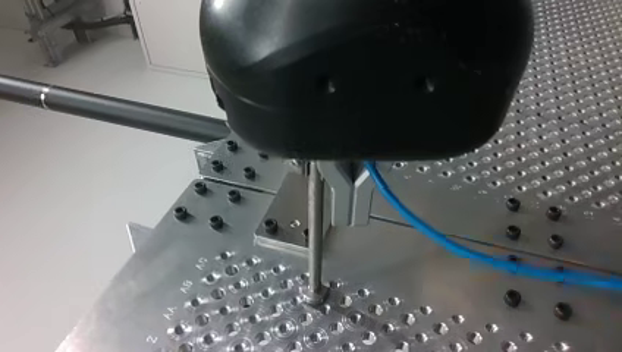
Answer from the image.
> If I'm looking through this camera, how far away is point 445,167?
38.8 cm
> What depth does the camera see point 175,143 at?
155.7 cm
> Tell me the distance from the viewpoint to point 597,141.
41.9 cm
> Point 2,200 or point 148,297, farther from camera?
Point 2,200
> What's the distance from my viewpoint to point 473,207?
35.1 cm
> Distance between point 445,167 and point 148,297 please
25.7 cm
